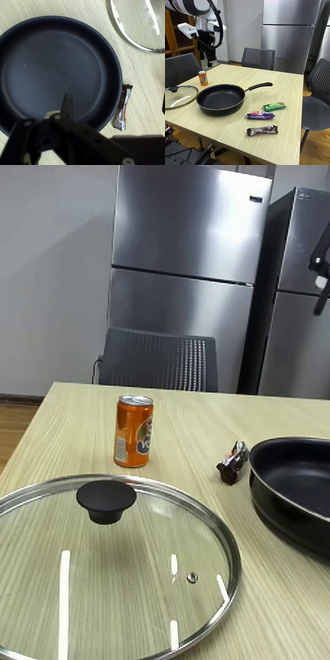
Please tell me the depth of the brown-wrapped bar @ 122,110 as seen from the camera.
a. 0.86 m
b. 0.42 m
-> b
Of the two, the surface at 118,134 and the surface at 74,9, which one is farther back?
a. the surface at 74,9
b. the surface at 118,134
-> b
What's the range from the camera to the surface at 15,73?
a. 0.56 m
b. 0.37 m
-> b
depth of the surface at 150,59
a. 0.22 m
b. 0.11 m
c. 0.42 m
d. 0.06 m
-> c
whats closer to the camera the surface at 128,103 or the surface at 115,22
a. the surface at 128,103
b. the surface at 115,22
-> b
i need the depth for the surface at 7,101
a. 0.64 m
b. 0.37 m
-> b
